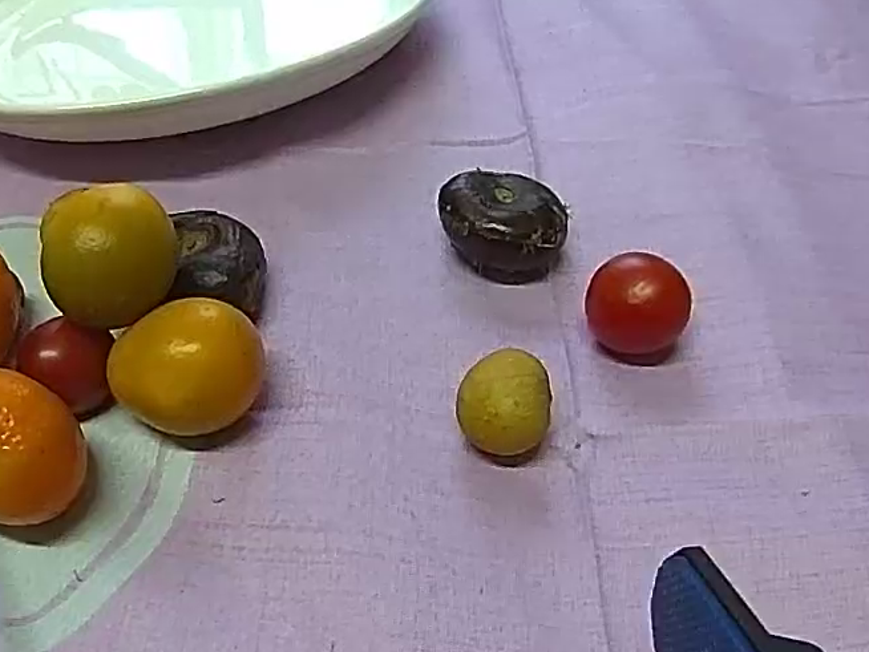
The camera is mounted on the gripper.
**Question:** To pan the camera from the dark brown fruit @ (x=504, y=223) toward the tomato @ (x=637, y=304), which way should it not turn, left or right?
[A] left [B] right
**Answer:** [A]

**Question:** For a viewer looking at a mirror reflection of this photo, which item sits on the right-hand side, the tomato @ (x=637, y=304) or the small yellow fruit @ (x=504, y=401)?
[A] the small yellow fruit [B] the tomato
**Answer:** [A]

